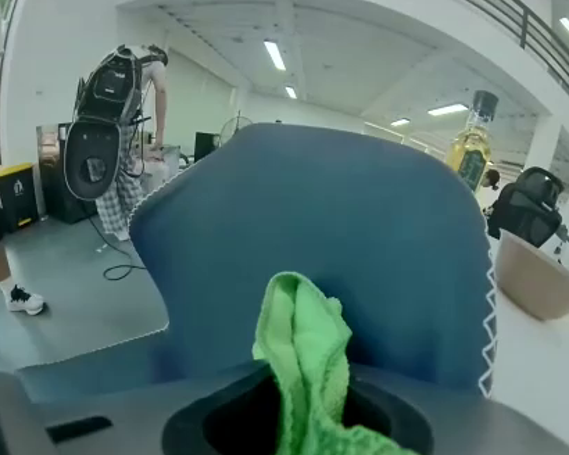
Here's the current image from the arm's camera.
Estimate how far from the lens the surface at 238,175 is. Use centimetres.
21.2 cm.
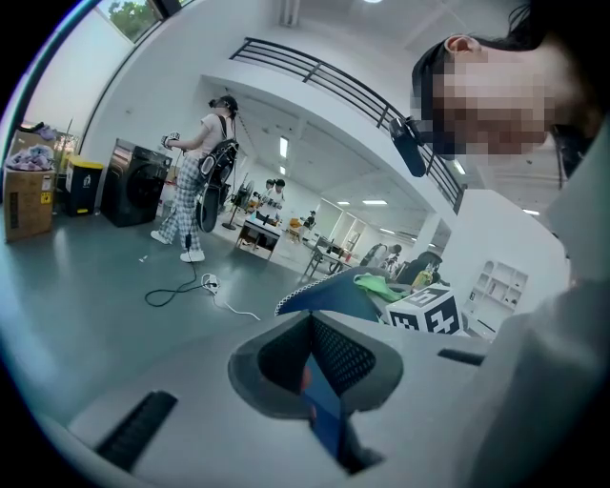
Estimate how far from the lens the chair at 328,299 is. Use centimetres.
33.2 cm.
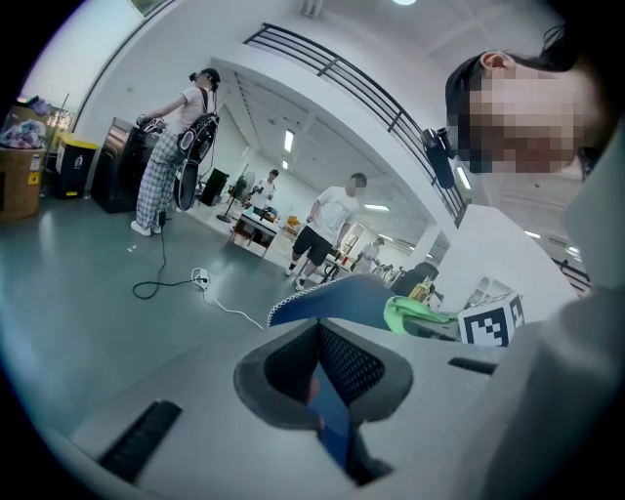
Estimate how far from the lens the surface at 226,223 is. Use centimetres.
323.1 cm.
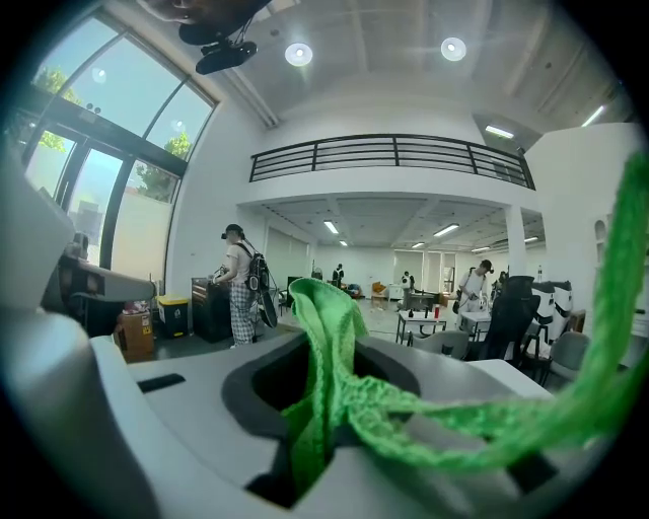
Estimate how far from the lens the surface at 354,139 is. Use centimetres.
240.1 cm.
